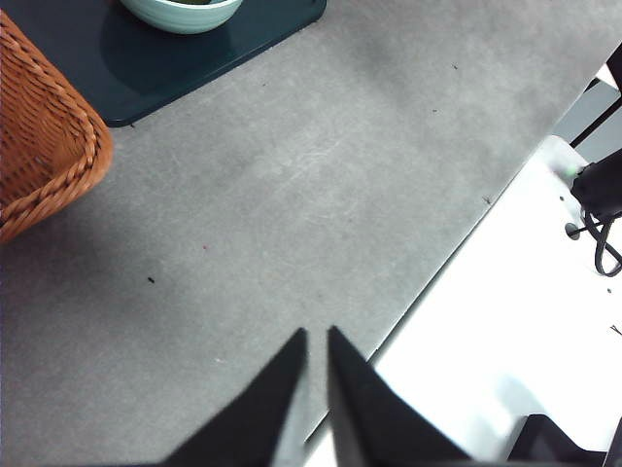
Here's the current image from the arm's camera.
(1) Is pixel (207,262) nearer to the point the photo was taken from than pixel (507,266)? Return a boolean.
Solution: True
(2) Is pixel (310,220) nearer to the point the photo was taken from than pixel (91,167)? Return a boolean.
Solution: False
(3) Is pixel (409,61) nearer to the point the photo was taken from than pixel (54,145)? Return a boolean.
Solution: False
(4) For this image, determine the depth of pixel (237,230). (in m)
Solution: About 0.342 m
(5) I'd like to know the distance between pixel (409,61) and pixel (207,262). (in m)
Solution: About 0.308 m
